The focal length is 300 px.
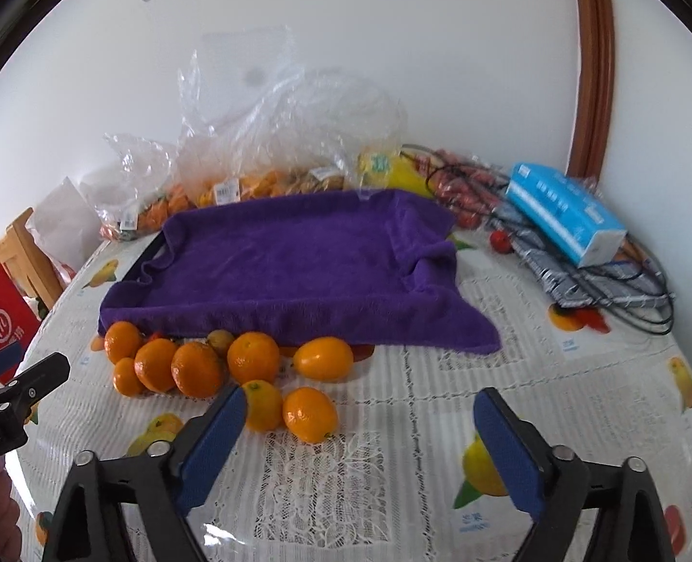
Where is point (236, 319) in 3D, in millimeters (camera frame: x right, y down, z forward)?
(-87, 29, 224)

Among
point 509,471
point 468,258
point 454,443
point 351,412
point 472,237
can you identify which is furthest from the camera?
point 472,237

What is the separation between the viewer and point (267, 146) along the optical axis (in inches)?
14.93

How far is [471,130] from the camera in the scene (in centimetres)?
46.3

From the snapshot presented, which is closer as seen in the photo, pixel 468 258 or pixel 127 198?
pixel 468 258

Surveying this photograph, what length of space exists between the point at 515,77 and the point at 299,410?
60.0 cm

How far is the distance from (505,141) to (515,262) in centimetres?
31.8

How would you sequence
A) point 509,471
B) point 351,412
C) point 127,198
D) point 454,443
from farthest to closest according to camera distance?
point 127,198, point 351,412, point 454,443, point 509,471

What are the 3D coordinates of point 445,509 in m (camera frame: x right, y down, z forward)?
(0.055, 0.128, 0.125)

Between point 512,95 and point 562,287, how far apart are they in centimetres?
40.2

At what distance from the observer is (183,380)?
17.7 cm

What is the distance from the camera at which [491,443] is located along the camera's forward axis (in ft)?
0.274

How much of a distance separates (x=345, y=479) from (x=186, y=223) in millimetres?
386

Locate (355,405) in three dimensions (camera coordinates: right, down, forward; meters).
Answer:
(0.006, 0.084, 0.189)

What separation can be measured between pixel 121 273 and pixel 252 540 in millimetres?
402

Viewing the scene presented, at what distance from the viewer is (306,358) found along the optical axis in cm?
19.6

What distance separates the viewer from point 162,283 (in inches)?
12.15

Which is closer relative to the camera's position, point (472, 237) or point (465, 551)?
point (465, 551)

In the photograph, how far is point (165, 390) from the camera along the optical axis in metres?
0.190

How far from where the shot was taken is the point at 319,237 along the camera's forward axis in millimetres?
349

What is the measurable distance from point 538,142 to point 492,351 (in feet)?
1.611

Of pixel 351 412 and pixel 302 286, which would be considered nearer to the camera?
pixel 351 412

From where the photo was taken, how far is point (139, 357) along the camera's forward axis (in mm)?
186
